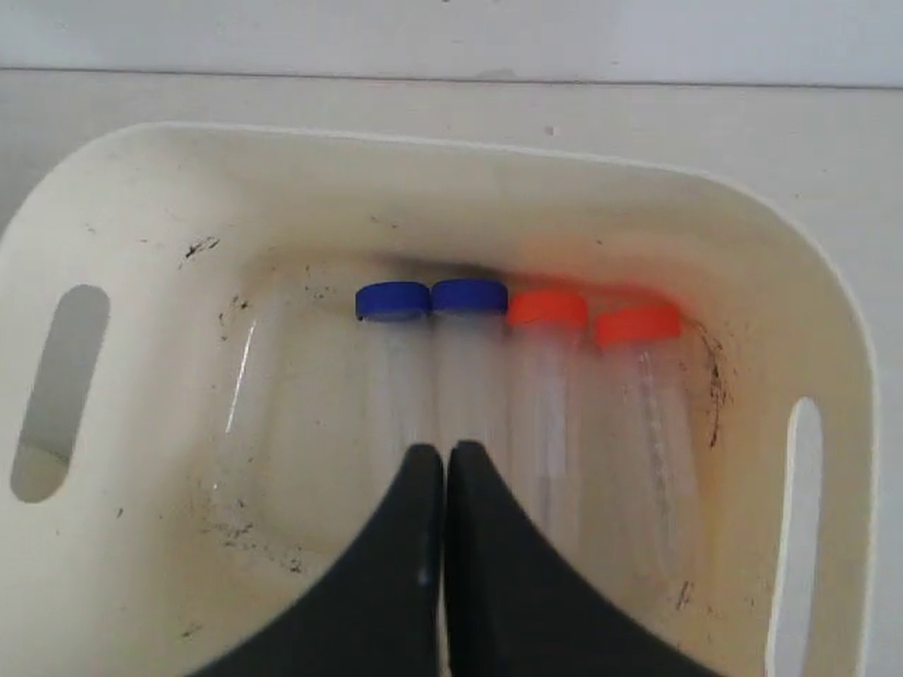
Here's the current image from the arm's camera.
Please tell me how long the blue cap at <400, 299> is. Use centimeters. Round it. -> About 3 cm, I think.
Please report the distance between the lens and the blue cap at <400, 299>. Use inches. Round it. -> Close to 12 in.
